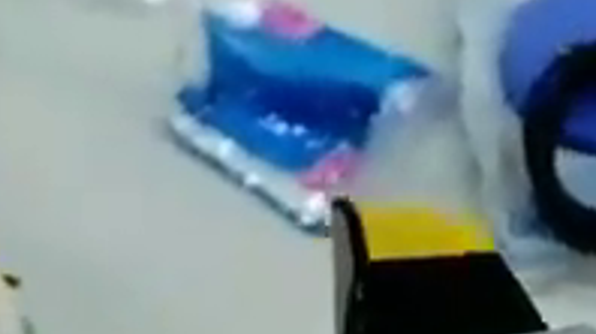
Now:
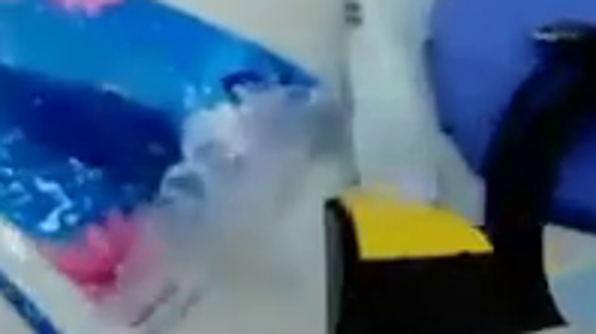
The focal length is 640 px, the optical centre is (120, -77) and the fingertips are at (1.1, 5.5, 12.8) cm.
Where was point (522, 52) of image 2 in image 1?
[551, 59]
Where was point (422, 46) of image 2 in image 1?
[497, 56]
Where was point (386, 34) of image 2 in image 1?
[477, 51]
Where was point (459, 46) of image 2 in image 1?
[517, 56]
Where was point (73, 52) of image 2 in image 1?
[309, 64]
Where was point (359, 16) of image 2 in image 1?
[462, 41]
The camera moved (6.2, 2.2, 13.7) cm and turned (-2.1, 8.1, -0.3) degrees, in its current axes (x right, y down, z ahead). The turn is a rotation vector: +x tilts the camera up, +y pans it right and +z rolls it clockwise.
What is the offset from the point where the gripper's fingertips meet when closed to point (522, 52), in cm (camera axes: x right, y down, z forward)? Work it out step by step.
Match in image 1: (551, 59)
Lens distortion: too large to triangulate
Estimated depth ≈ 14.2 cm
Right of the camera ≈ 10.6 cm
Down from the camera ≈ 3.4 cm
From the fingertips = (right, down, depth) - fingertips = (10.6, 3.4, 14.2) - (1.1, 5.5, 12.8) = (9.5, -2.1, 1.4) cm
Is that point where the fingertips would close? no
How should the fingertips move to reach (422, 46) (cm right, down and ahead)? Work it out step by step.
Match in image 1: (497, 56)
Lens distortion: too large to triangulate
Estimated depth ≈ 16.3 cm
Right of the camera ≈ 8.5 cm
Down from the camera ≈ 3.5 cm
From the fingertips = (right, down, depth) - fingertips = (8.5, 3.5, 16.3) - (1.1, 5.5, 12.8) = (7.4, -2.0, 3.5) cm
Is that point where the fingertips would close? no
